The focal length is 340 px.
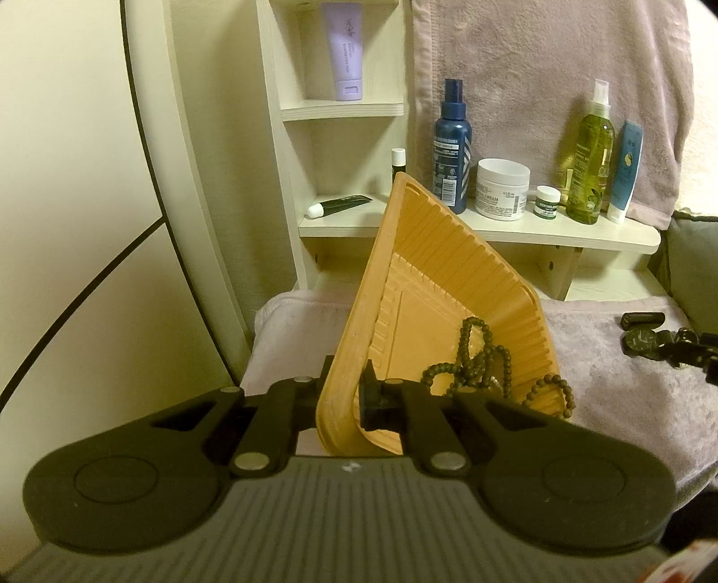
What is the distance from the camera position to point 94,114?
0.867 ft

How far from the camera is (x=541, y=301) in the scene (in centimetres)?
37.7

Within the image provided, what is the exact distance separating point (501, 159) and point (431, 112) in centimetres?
10.2

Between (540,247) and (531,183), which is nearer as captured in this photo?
(531,183)

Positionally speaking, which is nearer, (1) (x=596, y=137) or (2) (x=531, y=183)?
(1) (x=596, y=137)

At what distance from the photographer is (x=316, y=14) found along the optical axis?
284 mm

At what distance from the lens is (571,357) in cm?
30.1

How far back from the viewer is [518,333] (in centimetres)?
32.2

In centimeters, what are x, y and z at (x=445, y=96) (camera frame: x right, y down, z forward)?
(10.1, -20.2, 30.3)

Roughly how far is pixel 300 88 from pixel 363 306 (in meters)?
0.308

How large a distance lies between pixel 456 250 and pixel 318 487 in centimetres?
30.4

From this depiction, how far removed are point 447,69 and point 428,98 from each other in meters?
0.043

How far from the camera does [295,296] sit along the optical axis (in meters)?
0.421

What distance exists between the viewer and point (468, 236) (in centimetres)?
31.8

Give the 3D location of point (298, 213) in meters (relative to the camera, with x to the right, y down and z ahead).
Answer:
(-0.057, -0.083, 0.368)

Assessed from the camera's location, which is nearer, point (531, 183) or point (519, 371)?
point (519, 371)

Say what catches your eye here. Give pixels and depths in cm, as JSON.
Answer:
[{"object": "orange ribbed tray", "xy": [430, 287], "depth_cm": 33.4}, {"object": "tube", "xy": [624, 170], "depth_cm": 30.8}, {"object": "green spray bottle", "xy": [588, 157], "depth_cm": 30.2}, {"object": "white cream jar", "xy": [502, 189], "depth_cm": 33.1}, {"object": "cream shelf", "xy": [493, 228], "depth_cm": 34.1}, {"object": "blue bottle", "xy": [451, 148], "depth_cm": 32.3}]

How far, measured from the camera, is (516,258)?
443 mm
